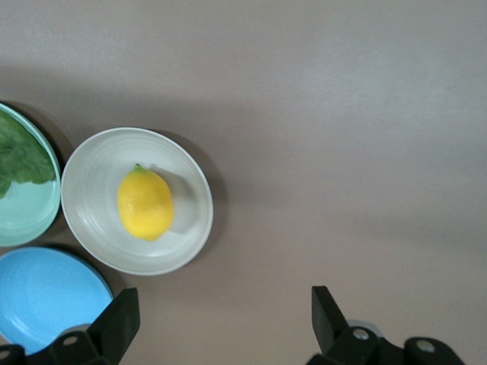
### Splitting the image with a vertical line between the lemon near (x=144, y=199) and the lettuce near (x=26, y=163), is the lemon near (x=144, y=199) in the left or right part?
Right.

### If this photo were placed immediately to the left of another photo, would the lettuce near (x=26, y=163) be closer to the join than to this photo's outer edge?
No.

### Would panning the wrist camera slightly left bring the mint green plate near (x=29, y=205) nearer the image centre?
Yes.

